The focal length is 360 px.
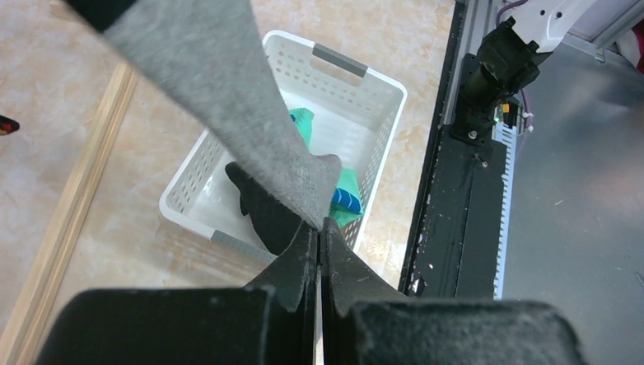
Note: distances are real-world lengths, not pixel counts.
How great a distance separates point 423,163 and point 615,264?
32.7cm

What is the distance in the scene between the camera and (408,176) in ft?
1.749

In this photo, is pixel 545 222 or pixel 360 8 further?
pixel 360 8

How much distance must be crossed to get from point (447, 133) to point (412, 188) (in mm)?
124

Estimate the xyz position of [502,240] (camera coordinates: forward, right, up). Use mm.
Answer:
(514, 262, -83)

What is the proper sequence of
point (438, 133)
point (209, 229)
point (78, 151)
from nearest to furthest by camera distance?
1. point (209, 229)
2. point (78, 151)
3. point (438, 133)

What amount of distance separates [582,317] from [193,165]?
55.5 cm

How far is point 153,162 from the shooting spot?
0.459 meters

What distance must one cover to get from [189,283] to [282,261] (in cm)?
35.5

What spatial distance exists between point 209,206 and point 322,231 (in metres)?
0.351

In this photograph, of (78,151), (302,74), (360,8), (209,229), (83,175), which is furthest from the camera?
(360,8)

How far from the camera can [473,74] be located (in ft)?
1.912

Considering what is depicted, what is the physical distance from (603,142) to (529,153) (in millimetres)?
171

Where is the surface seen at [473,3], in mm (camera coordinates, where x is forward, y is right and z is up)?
(742, 317, 375)

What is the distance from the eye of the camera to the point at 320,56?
49.3 cm

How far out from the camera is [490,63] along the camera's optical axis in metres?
0.519

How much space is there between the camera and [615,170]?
24.39 inches

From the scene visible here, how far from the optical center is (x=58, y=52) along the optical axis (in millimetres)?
497

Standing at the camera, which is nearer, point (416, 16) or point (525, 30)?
point (525, 30)

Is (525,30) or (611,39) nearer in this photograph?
(525,30)

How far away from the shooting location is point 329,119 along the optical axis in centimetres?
54.2

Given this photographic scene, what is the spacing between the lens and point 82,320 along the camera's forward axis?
3.2 cm

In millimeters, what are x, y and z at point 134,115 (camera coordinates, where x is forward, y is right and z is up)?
(481, -256, 91)
